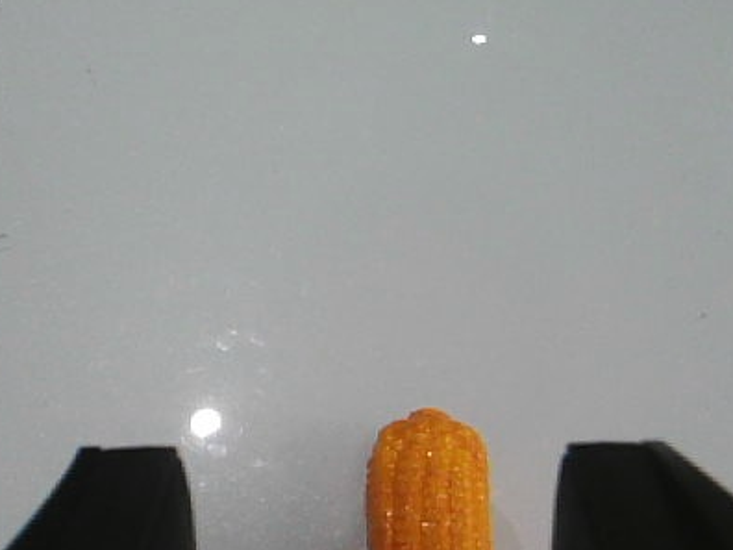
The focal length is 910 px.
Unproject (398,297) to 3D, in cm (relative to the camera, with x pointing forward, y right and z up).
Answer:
(43.7, 1.6, -1.1)

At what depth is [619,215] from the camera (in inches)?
18.15

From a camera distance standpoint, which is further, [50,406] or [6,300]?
[6,300]

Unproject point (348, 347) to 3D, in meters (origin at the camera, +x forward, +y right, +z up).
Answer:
(0.421, -0.008, -0.033)

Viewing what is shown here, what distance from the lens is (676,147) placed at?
19.24 inches

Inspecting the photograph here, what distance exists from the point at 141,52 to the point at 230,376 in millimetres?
257

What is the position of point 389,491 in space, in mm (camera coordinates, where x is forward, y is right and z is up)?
(329, 8, -78)

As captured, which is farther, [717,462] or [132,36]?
[132,36]

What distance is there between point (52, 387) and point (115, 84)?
0.714ft

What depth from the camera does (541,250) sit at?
0.450 m

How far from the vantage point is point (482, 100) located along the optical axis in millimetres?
523

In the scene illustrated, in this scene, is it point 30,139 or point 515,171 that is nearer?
point 515,171

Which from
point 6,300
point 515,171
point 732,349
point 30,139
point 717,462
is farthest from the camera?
point 30,139

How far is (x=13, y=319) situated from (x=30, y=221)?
0.066 meters

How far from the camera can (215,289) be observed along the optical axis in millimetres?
448

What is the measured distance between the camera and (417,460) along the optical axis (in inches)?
13.14

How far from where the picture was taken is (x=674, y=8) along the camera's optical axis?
565 millimetres

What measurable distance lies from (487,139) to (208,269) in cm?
16.9

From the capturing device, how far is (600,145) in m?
0.493

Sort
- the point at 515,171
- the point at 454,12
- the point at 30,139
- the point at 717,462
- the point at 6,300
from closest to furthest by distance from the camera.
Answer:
the point at 717,462, the point at 6,300, the point at 515,171, the point at 30,139, the point at 454,12

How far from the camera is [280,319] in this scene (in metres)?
0.434

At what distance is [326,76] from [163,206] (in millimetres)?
133

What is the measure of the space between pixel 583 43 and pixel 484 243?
17.1cm
